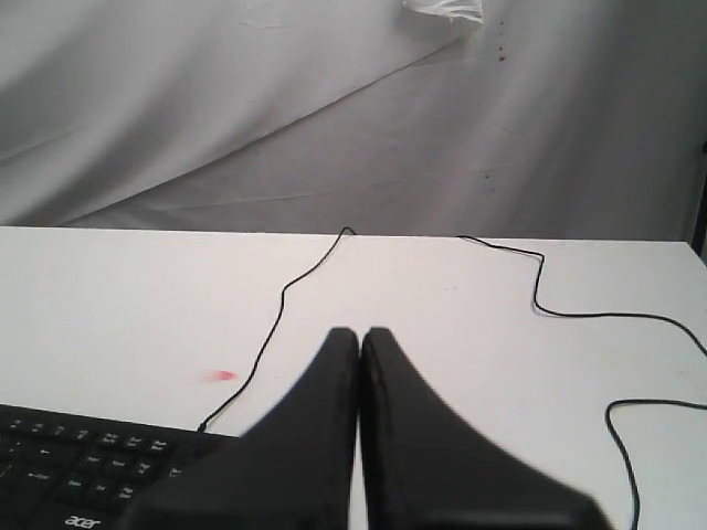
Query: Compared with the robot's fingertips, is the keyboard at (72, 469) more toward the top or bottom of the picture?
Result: Bottom.
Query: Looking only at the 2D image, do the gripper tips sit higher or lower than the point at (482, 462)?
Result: Higher.
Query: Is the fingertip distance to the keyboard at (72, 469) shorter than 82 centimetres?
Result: Yes.
